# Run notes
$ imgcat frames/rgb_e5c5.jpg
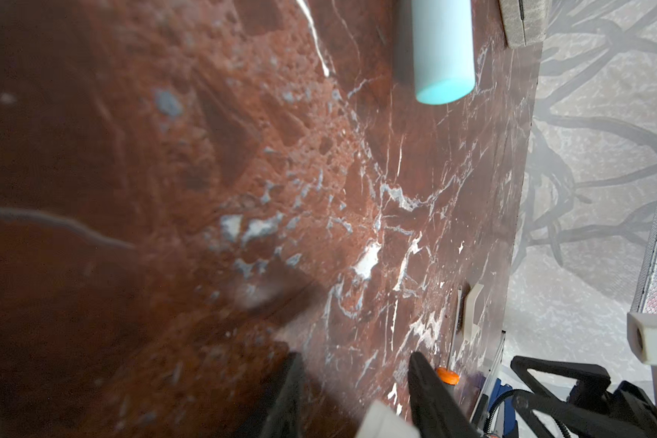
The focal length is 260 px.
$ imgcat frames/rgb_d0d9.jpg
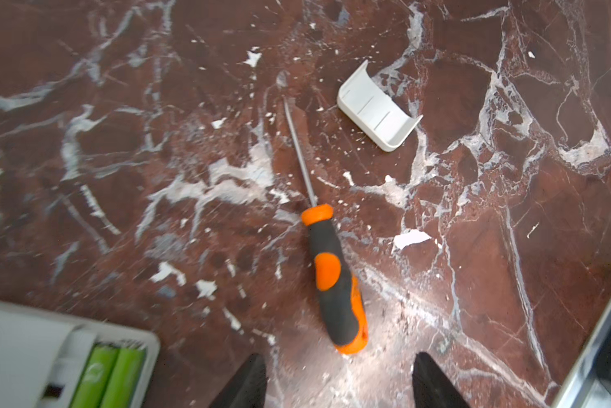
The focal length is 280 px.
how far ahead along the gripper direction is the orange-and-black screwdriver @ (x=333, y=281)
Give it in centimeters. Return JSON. {"value_cm": 6.0}
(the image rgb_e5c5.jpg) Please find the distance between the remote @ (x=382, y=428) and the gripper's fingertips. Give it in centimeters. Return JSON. {"value_cm": 1.9}
